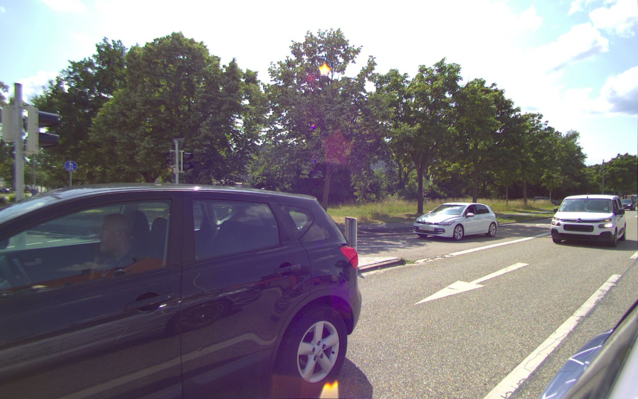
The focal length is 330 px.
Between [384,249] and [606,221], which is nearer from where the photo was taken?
[384,249]

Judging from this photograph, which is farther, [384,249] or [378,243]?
[378,243]

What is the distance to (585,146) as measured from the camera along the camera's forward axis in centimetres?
6630

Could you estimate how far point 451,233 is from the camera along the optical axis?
12331mm

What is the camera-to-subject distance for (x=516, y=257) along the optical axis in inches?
336

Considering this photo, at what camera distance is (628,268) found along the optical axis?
23.2 ft

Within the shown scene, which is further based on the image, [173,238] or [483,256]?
[483,256]

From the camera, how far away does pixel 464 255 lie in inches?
350

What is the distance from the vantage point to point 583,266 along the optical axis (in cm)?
738

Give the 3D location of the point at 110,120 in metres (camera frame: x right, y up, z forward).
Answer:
(-12.04, 4.29, 19.47)

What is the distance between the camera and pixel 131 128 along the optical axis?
2068cm

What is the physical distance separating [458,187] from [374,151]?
39.7m

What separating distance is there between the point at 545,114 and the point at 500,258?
157 feet

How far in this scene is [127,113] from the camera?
19175 mm

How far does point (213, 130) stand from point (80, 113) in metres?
19.6

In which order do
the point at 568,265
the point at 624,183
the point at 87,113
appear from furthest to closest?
the point at 624,183 → the point at 87,113 → the point at 568,265

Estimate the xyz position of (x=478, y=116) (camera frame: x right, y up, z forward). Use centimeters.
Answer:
(1156, 537, 2334)

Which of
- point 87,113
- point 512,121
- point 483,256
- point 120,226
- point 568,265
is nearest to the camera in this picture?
point 120,226

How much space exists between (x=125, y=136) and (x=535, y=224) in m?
25.3

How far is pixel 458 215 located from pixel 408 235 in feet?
7.64

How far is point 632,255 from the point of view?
8831 mm

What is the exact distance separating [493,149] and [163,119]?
90.9 ft

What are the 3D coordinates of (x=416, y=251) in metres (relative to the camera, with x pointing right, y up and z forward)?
(2.92, -1.55, 9.49)
